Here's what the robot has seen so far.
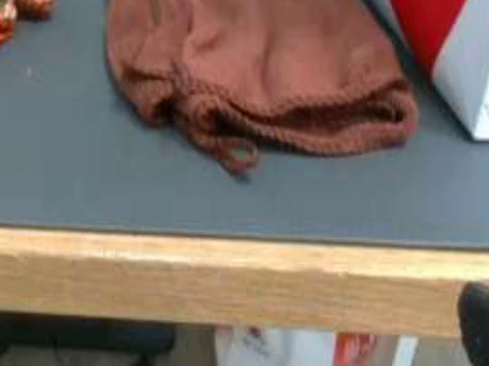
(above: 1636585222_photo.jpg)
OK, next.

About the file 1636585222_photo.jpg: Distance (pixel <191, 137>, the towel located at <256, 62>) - 6.4 centimeters
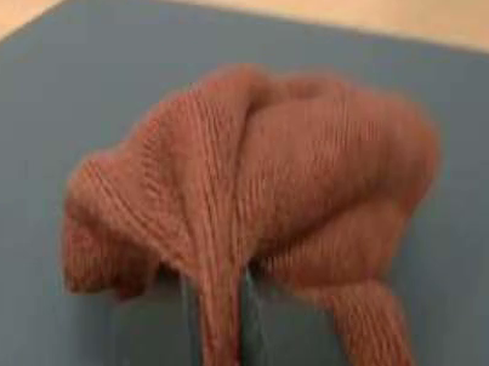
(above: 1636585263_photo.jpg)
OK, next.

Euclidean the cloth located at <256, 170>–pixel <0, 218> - 15.2 centimeters
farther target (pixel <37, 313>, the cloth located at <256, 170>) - pixel <37, 313>
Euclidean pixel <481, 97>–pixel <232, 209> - 18.7 centimeters
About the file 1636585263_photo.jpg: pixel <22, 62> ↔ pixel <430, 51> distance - 23.1 centimeters
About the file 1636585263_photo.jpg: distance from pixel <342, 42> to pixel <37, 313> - 20.0 centimeters
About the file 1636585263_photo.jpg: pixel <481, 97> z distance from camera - 28.1 centimeters
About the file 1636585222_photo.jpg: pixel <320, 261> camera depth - 21.9 centimeters
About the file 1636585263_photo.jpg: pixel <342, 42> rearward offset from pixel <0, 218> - 8.6 centimeters
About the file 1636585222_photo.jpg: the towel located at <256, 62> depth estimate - 31.6 centimeters
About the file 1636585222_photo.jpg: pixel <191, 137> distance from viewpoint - 26.9 centimeters
